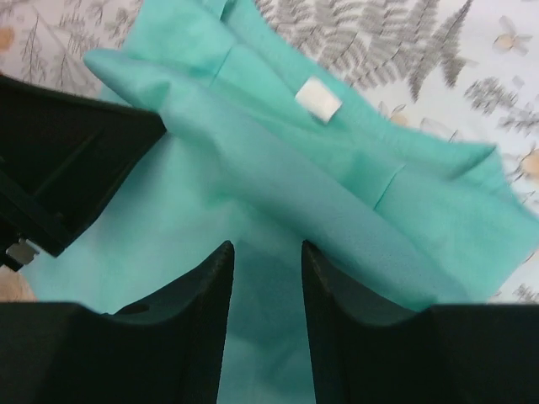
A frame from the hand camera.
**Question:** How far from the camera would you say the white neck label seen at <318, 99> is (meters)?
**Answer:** Looks like 0.187 meters.

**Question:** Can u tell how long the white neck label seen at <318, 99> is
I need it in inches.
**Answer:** Best guess, 1.0 inches.

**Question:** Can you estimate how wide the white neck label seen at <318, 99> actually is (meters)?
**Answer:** Something like 0.017 meters.

